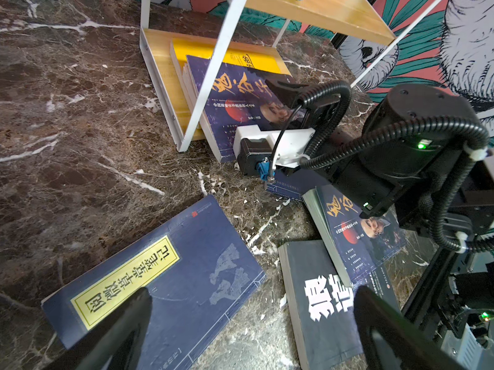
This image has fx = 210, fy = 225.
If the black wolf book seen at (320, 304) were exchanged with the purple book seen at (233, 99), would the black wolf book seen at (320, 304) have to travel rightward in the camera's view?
no
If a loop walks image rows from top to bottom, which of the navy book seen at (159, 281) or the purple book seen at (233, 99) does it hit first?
the purple book
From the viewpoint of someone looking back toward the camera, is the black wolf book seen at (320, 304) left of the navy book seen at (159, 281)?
yes
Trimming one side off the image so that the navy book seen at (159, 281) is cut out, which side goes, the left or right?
left
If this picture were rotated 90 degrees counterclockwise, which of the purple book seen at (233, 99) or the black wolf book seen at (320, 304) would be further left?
the purple book
